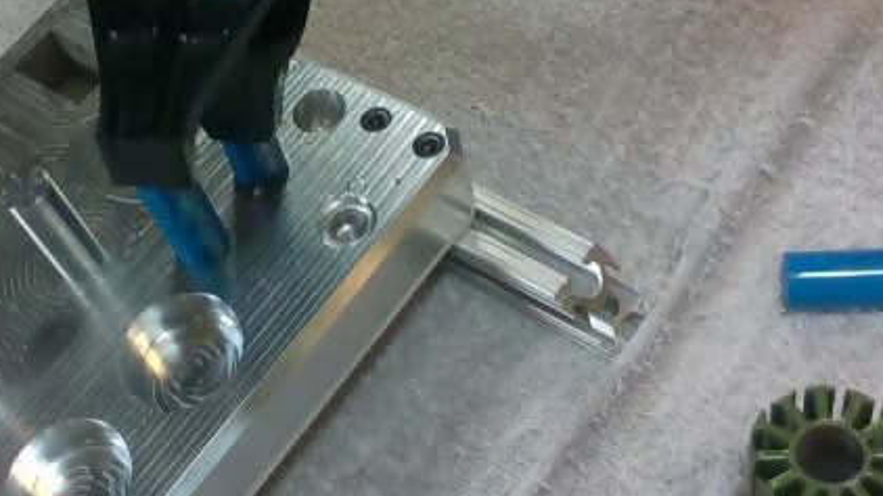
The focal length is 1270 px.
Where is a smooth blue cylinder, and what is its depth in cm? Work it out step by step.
Position in the image: (819, 279)
Edge pixels: (843, 250), (843, 308)
Size in the image = 308 - 250 = 58 px
True size ~ 1.8 cm
Depth = focal length * true size / size in the image = 1270 * 1.8 / 58 = 39.4 cm
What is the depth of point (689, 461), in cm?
39.1
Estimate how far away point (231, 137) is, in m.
0.37
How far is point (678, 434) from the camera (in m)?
0.40
